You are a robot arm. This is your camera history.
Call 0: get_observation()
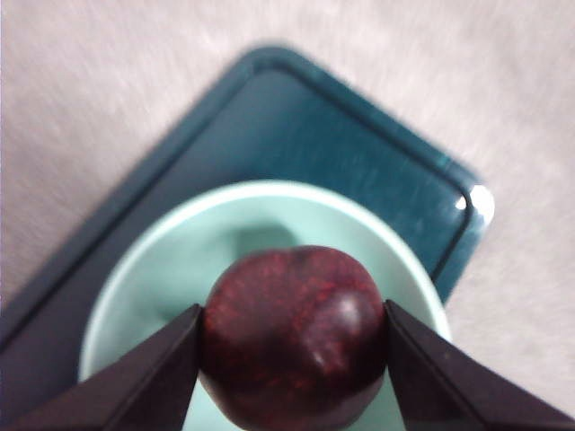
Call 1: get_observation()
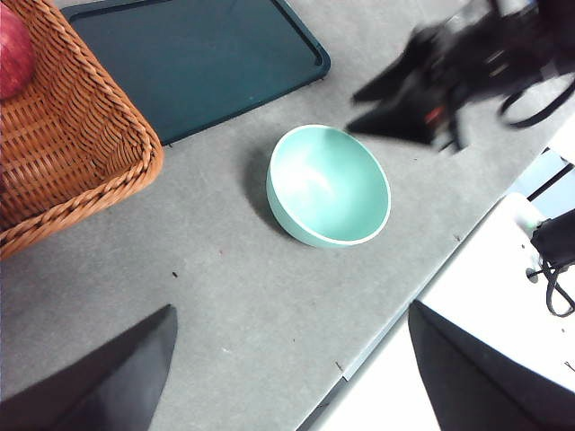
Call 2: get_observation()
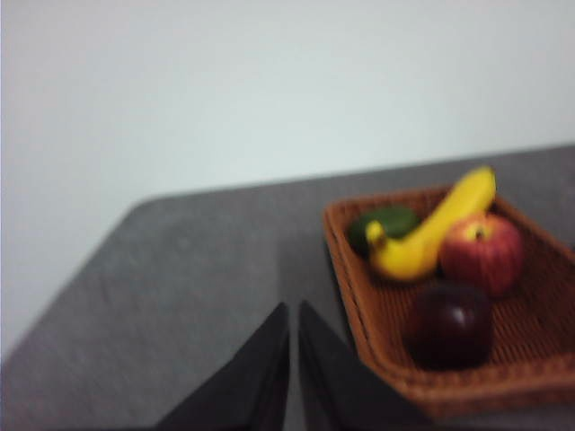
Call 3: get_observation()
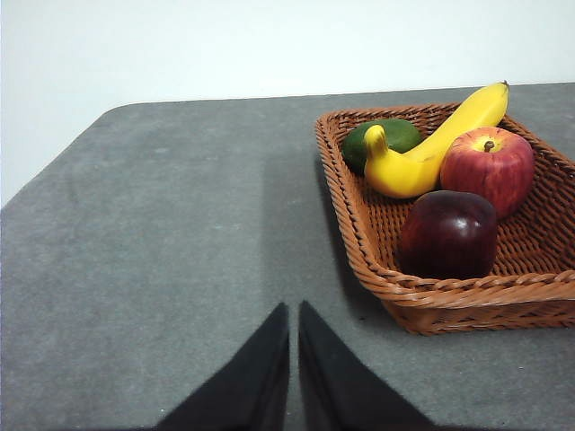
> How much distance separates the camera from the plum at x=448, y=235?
0.255 meters
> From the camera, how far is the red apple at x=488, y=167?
0.309 meters
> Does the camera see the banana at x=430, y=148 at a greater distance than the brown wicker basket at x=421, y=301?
yes
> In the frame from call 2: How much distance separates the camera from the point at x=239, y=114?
0.703 meters
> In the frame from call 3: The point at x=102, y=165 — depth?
0.492 meters
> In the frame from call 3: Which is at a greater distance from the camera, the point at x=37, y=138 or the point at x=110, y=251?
the point at x=37, y=138
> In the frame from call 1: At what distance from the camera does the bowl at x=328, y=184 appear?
0.427 meters
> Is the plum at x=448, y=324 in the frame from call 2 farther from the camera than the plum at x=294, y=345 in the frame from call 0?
yes
